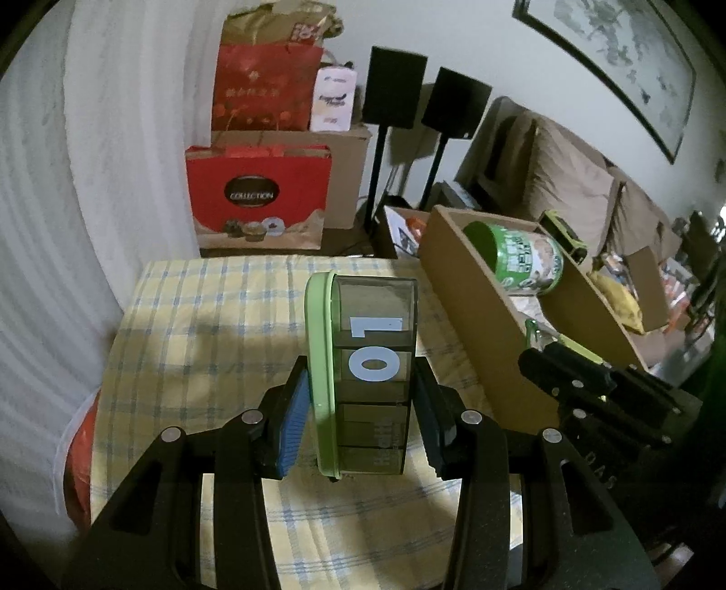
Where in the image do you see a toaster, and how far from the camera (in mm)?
I can't see the toaster here.
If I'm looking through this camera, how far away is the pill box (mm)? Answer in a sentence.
I'd estimate 104 millimetres.
